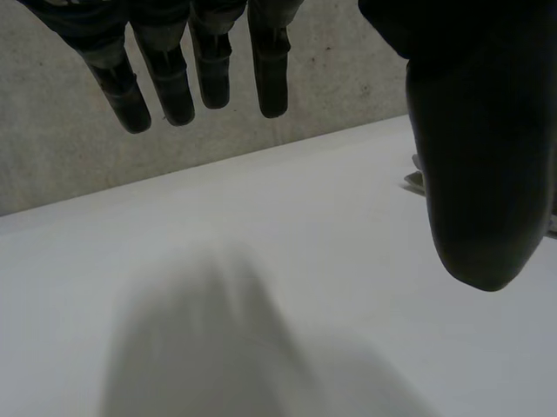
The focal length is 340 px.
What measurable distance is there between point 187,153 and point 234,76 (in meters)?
0.169

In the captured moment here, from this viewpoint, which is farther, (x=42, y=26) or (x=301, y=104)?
(x=301, y=104)

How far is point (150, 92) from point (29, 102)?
18.7 cm

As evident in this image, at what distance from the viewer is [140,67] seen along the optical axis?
57.8 cm

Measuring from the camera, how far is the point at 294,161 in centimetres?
57.5

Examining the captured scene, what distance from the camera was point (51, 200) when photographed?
0.589m

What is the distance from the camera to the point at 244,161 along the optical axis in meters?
0.636

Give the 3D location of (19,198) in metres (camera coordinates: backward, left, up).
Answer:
(-0.574, 0.440, 0.022)

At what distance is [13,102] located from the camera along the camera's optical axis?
534mm

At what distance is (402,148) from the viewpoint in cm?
53.9

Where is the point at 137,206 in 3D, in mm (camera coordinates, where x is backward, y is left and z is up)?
(-495, 205, 7)

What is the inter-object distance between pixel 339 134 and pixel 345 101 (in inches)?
3.18

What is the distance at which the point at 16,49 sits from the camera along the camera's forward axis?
0.518 metres

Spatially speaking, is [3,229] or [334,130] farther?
[334,130]

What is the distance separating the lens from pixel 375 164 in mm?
483

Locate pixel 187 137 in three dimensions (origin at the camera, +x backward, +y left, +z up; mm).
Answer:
(-638, 172, 138)

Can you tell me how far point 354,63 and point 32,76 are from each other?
0.581 m

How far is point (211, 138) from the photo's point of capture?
2.147 ft

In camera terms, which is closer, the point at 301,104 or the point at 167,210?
the point at 167,210

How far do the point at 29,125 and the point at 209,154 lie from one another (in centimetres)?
29.4

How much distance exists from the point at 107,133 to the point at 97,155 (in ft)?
0.140
